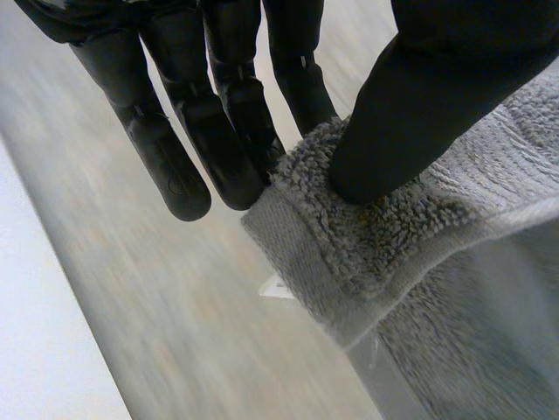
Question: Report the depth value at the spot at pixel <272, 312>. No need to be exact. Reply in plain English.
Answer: The camera is 52 centimetres from the spot at pixel <272, 312>.

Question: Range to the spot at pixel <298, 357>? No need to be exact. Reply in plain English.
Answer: I'd estimate 50 centimetres.

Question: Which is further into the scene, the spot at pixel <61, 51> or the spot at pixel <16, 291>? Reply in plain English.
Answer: The more distant is the spot at pixel <61, 51>.

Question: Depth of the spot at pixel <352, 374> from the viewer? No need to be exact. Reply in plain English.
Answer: It's roughly 49 centimetres from the lens.

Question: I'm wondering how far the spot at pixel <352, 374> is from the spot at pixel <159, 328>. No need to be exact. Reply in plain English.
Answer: It's about 30 centimetres.

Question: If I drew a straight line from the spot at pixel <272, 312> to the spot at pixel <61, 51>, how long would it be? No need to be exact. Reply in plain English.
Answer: roughly 70 centimetres

